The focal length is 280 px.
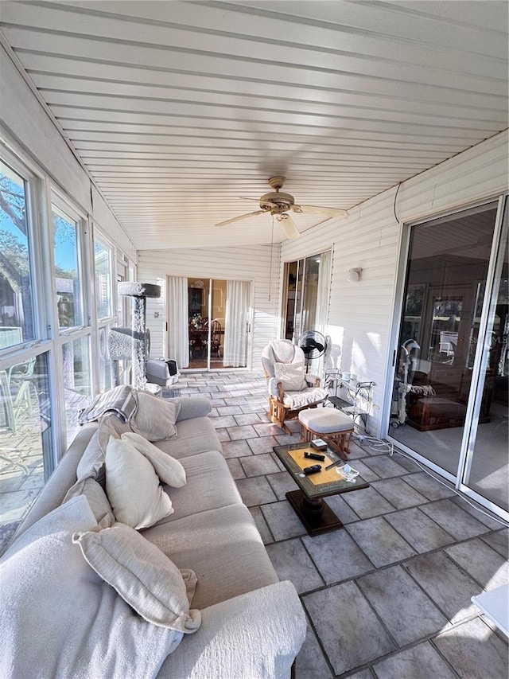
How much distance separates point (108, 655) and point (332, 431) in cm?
235

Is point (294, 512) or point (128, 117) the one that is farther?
point (294, 512)

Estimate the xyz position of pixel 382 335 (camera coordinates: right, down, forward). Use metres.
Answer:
(1.53, -0.05, 3.31)

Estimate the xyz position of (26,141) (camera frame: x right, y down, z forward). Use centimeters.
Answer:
(-116, -101, 140)

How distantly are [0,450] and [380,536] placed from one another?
7.68ft

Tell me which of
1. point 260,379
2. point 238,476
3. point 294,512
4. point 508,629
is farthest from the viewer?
point 260,379

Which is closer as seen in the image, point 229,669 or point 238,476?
point 229,669

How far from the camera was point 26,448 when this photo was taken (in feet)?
4.98

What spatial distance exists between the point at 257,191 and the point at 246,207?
58 centimetres

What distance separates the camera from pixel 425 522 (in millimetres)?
2090

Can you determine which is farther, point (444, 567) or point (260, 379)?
point (260, 379)

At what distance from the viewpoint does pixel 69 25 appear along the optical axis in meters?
1.16

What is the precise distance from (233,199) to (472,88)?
7.50 ft

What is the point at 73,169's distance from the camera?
212 centimetres

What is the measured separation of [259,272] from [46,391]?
5192 mm

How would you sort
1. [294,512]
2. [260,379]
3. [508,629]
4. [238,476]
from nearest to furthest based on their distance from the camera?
1. [508,629]
2. [294,512]
3. [238,476]
4. [260,379]

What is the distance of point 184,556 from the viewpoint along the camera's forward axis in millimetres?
1283

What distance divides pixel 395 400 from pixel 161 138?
3618mm

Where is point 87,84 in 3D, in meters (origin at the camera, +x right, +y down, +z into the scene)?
(-0.90, -1.37, 1.48)

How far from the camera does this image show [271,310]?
21.5 feet

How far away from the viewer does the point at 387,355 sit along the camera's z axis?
3223mm

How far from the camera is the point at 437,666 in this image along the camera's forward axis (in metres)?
1.25

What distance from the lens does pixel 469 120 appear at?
193cm
